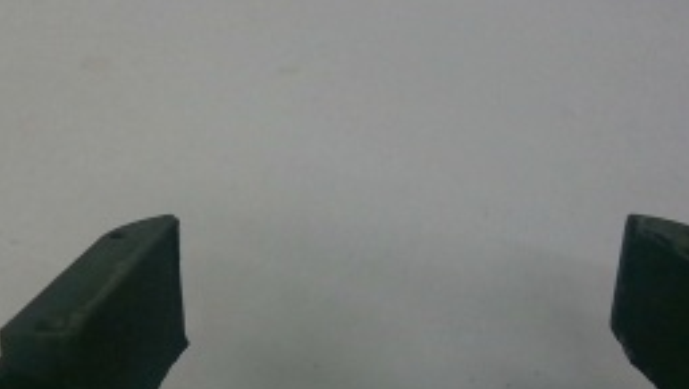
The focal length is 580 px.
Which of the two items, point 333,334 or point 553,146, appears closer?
point 333,334

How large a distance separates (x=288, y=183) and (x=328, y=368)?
5.0 centimetres

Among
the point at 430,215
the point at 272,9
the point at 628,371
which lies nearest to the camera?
the point at 628,371

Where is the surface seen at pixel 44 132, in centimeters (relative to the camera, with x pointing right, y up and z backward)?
(-8.3, 1.7, -16.1)

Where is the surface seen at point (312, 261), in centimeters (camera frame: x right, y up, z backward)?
(-0.7, -1.6, -13.5)

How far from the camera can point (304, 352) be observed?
121 mm

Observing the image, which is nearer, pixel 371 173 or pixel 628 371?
pixel 628 371

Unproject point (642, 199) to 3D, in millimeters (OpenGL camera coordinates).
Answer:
(74, -1, -144)

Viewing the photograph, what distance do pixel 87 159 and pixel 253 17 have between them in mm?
71

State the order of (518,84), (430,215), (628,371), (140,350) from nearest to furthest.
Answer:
(140,350), (628,371), (430,215), (518,84)

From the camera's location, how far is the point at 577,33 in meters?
0.183

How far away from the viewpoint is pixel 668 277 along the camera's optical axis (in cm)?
8.0

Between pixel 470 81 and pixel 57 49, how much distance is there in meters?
0.128

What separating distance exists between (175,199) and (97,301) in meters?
0.080

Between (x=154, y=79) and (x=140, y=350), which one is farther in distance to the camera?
(x=154, y=79)

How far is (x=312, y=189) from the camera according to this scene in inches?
5.81

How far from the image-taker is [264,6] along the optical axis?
7.65 inches

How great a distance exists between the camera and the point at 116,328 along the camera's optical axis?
72 mm

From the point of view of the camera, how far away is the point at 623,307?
0.091 m

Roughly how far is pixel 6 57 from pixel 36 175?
5.3cm

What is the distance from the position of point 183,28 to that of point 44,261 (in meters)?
0.088

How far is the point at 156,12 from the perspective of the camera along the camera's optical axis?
0.193m

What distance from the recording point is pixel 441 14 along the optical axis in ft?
0.623
